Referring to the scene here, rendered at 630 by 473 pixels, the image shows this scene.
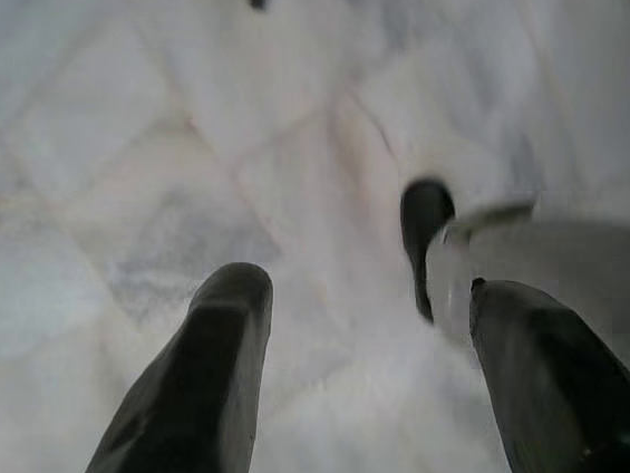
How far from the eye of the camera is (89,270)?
2.245 ft

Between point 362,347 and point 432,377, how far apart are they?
0.344 feet

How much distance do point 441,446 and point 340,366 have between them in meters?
0.184

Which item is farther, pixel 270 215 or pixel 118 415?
pixel 270 215

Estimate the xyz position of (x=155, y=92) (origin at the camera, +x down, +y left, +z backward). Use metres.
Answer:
(-0.202, 0.223, -0.645)

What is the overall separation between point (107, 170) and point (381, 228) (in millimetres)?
402

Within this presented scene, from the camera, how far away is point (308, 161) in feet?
2.046

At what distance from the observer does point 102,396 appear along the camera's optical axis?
0.700 metres

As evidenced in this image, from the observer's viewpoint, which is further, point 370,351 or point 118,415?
point 370,351

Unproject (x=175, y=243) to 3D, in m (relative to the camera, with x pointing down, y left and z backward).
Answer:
(0.010, 0.200, -0.661)

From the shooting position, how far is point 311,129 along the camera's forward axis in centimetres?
61.9

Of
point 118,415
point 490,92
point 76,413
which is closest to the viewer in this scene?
point 118,415

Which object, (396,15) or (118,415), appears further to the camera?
(396,15)

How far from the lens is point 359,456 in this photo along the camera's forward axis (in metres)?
0.655

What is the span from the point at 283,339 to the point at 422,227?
0.251m

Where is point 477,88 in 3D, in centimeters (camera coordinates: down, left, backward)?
(-19.2, -21.1, -58.5)

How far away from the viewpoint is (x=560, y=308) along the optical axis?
0.255 feet

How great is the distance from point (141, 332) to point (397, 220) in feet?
1.346

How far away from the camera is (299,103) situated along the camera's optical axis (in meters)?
0.617

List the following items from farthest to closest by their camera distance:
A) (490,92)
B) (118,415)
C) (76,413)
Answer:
(76,413) > (490,92) > (118,415)

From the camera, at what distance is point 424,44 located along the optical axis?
588 millimetres

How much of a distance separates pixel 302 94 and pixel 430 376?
426mm

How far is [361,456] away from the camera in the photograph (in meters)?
0.654
